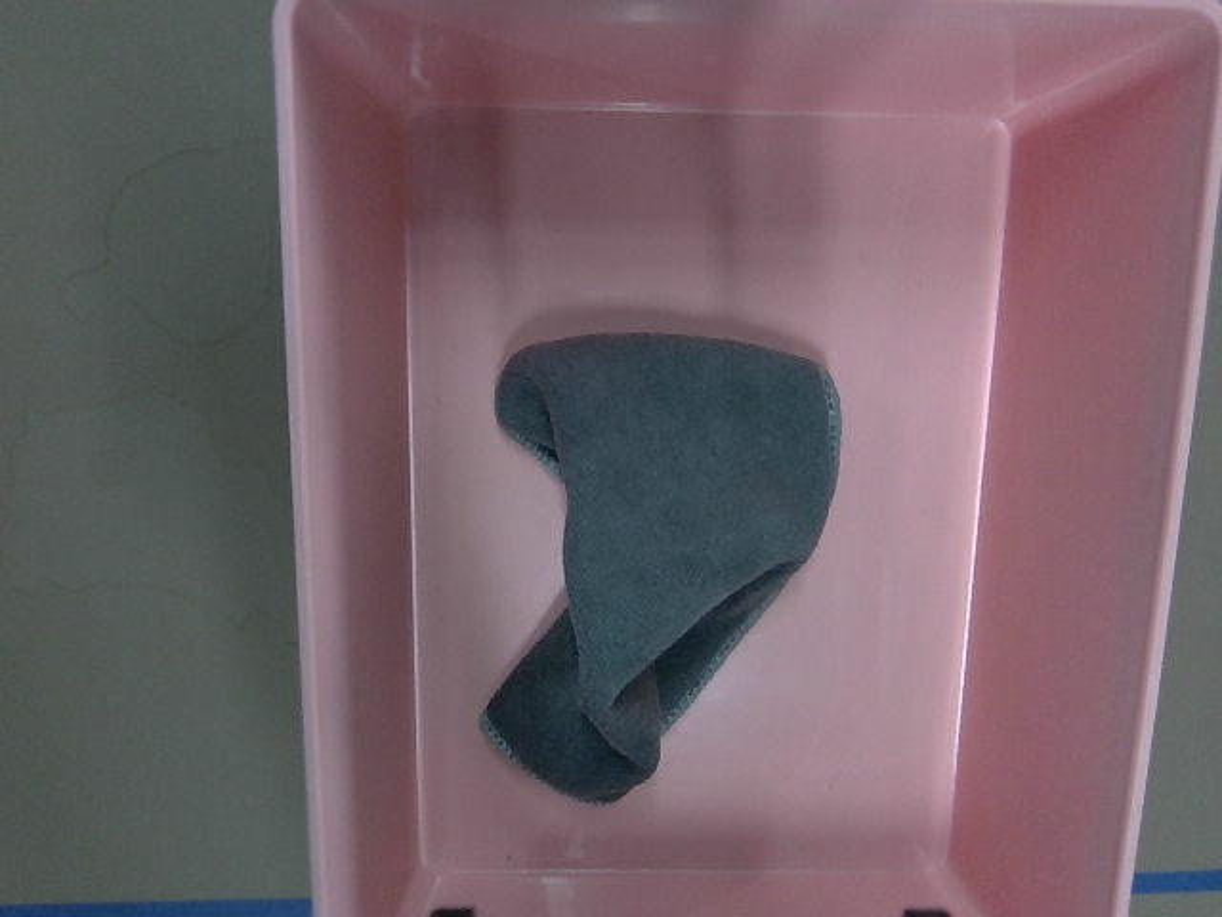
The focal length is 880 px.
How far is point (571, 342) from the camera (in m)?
0.332
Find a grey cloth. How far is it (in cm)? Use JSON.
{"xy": [694, 447], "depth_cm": 32.8}
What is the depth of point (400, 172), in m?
0.314
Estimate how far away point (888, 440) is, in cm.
34.4
